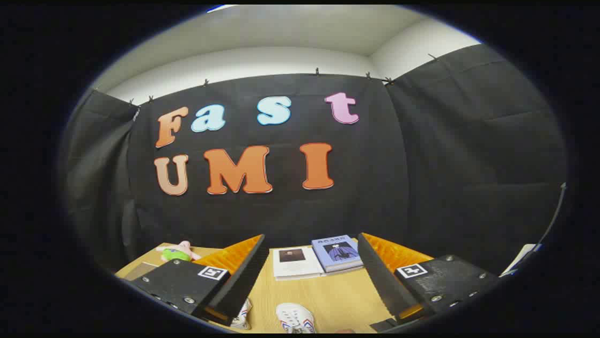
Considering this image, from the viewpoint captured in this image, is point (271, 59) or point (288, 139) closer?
point (288, 139)

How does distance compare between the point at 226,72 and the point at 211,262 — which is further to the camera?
the point at 226,72

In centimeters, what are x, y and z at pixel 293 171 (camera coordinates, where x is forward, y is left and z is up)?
(75.4, 3.1, -1.1)

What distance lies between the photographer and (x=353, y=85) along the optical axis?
86.8 cm

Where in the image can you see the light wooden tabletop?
(335, 298)

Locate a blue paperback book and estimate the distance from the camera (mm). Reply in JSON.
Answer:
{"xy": [337, 253], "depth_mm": 520}

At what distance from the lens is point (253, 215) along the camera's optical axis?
0.701 m

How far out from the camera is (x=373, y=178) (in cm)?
79.8

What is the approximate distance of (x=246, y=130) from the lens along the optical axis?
2.456 feet

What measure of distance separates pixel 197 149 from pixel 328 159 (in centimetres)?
73.9

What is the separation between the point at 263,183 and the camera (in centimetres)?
72.8

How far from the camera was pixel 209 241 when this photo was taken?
649 mm

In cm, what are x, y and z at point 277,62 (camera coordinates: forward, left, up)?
(136.2, 26.5, 119.4)

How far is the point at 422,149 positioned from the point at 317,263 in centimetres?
87.4

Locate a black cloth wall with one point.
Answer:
(448, 153)

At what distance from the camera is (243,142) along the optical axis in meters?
0.738

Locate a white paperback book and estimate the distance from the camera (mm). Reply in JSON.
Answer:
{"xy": [295, 262], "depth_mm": 526}

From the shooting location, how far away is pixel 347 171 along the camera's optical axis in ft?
2.590

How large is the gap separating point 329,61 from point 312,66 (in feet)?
0.887

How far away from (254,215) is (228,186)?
0.199 meters

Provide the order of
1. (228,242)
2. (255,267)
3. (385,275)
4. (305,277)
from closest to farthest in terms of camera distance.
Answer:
(385,275), (255,267), (305,277), (228,242)
